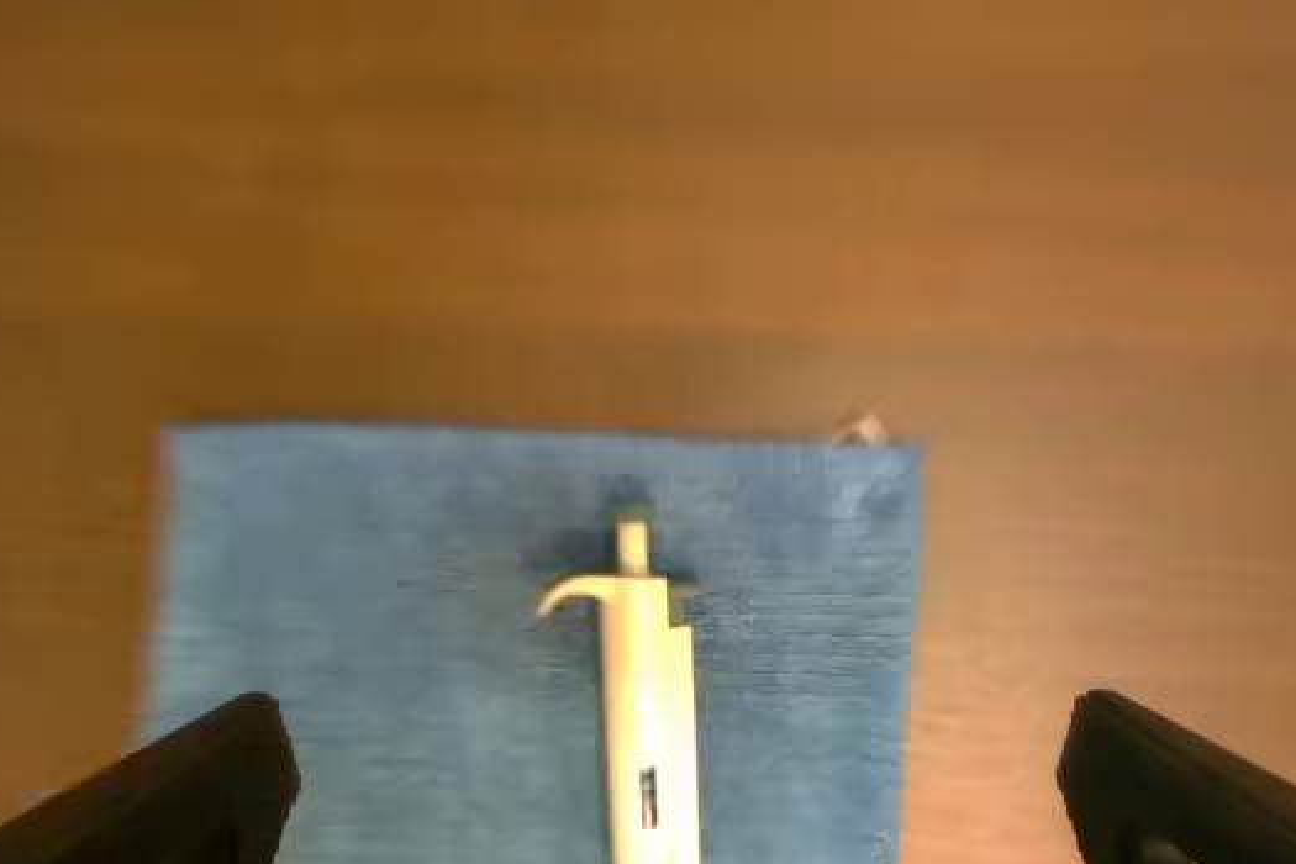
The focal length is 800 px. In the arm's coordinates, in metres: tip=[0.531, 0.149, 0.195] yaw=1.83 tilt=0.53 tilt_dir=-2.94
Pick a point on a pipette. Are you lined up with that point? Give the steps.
Pipette: pixel (652, 717)
Where the gripper would land: (672, 587)
Error right in the image ≈ -0.005 m
Error up in the image ≈ -0.044 m
Image right, in the arm's axes = (cos(yaw), sin(yaw)) = (cos(1.83), sin(1.83)) = (-0.256, 0.967)
Image up, in the arm's axes = (-sin(yaw), cos(yaw)) = (-0.967, -0.256)
Move = error right · image right + error up · image up = -0.005 · (-0.256, 0.967) + (-0.044) · (-0.967, -0.256) = (0.044, 0.006) m
Goal = tip + move = (0.531, 0.149) + (0.044, 0.006) = (0.575, 0.155) m
Distance to move = √(0.044² + 0.006²) = 0.044 m
Lined up (within 0.02 m)? 0.044 ≥ 0.02, so no
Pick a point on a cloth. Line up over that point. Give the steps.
Cloth: pixel (378, 615)
Where the gripper would land: (672, 587)
Error right in the image ≈ -0.110 m
Error up in the image ≈ -0.016 m
Image right, in the arm's axes = (cos(yaw), sin(yaw)) = (cos(1.83), sin(1.83)) = (-0.256, 0.967)
Image up, in the arm's axes = (-sin(yaw), cos(yaw)) = (-0.967, -0.256)
Move = error right · image right + error up · image up = -0.110 · (-0.256, 0.967) + (-0.016) · (-0.967, -0.256) = (0.044, -0.102) m
Goal = tip + move = (0.531, 0.149) + (0.044, -0.102) = (0.575, 0.047) m
Distance to move = √(0.044² + (-0.102)²) = 0.111 m
Lined up to begin with (within 0.02 m)? 0.111 ≥ 0.02, so no
